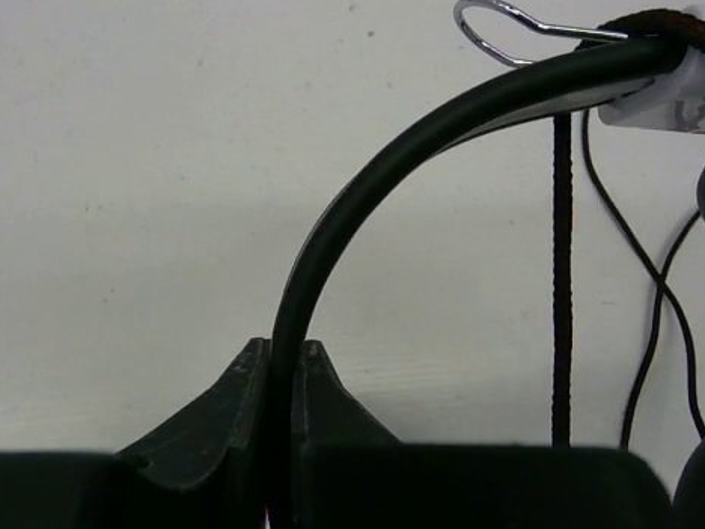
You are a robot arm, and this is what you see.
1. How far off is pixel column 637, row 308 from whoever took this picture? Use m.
0.401 meters
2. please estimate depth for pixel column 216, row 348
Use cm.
32.7 centimeters
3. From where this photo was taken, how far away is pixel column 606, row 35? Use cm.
12.8 centimeters
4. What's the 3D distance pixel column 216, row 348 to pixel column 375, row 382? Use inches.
3.7 inches
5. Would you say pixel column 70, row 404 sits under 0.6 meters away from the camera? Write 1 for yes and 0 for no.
1
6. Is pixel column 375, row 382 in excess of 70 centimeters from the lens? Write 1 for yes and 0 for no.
0
